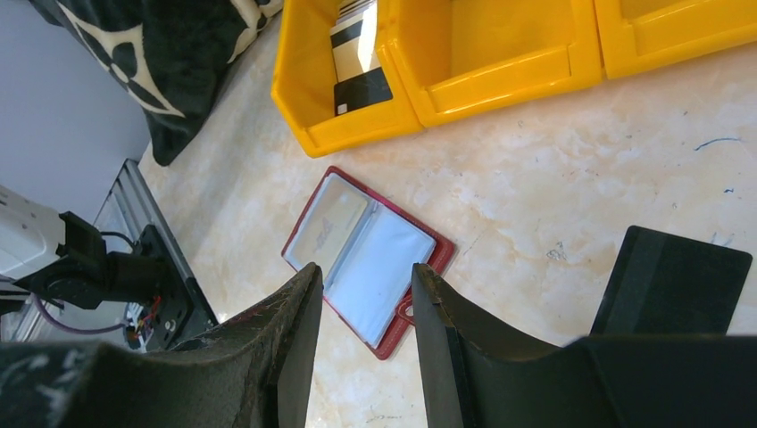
Estimate how much forward motion is left before the fingertips come level with the bin near [477, 53]. Give it in cm. Answer in JSON.

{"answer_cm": 21.8}

To get my fingers lined up with the bin near [477, 53], which way and how far do I move sideways (cm)? Answer in JSON. Positive means right.

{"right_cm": 8.3}

